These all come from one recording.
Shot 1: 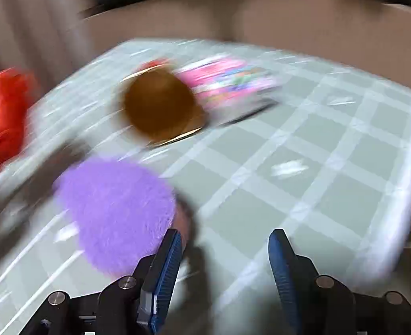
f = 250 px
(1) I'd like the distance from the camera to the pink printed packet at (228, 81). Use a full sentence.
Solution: The distance from the camera to the pink printed packet at (228, 81) is 8.8in.
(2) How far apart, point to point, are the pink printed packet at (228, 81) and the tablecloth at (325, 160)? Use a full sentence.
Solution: Measured point to point, the pink printed packet at (228, 81) and the tablecloth at (325, 160) are 4.6in apart.
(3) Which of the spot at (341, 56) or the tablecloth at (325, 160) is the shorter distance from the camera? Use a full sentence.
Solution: For the spot at (341, 56) versus the tablecloth at (325, 160), closer to the camera is the tablecloth at (325, 160).
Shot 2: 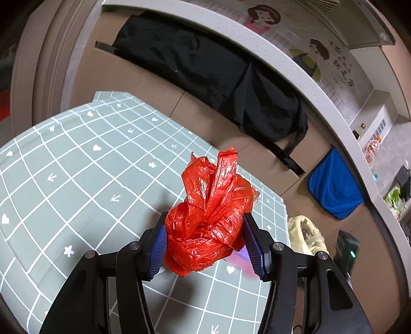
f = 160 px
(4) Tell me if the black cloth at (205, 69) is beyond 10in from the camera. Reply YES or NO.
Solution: YES
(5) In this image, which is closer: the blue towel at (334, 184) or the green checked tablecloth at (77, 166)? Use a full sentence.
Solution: Of the blue towel at (334, 184) and the green checked tablecloth at (77, 166), nearest the camera position is the green checked tablecloth.
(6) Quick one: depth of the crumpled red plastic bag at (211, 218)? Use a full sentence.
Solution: The distance between the lens and the crumpled red plastic bag at (211, 218) is 4.0in.
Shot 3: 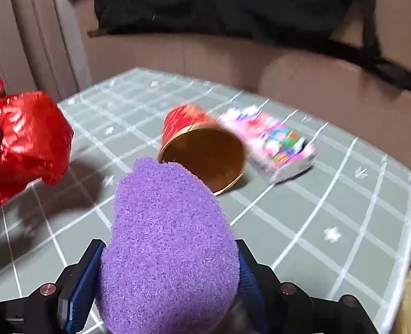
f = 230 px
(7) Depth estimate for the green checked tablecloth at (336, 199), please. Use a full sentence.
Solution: The green checked tablecloth at (336, 199) lies at roughly 7.6in from the camera.
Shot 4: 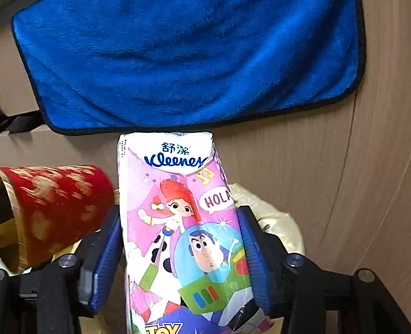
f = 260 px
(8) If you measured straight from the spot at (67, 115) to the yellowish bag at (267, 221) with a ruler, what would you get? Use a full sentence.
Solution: Measured point to point, the spot at (67, 115) and the yellowish bag at (267, 221) are 9.9in apart.
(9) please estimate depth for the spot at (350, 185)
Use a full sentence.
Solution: Along the camera's viewing axis, the spot at (350, 185) is 11.6in out.
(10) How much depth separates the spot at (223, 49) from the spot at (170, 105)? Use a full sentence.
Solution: Taking the spot at (223, 49) as the reference, the spot at (170, 105) is farther away by 1.5in.
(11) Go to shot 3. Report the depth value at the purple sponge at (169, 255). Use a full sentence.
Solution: Along the camera's viewing axis, the purple sponge at (169, 255) is 3.6in out.
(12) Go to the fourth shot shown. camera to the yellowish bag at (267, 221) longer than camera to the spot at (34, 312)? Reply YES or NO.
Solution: YES
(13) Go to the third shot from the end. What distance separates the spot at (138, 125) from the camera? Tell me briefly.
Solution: Measured from the camera, the spot at (138, 125) is 13.0in away.
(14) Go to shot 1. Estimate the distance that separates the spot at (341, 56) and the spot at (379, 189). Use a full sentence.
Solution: The Euclidean distance from the spot at (341, 56) to the spot at (379, 189) measures 7.3in.
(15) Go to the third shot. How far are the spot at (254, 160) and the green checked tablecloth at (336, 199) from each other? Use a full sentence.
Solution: The Euclidean distance from the spot at (254, 160) to the green checked tablecloth at (336, 199) measures 3.6in.
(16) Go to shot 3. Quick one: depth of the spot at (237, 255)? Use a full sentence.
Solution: The camera sees the spot at (237, 255) at a depth of 4.0in.
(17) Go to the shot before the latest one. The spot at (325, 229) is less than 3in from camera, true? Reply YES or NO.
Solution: NO
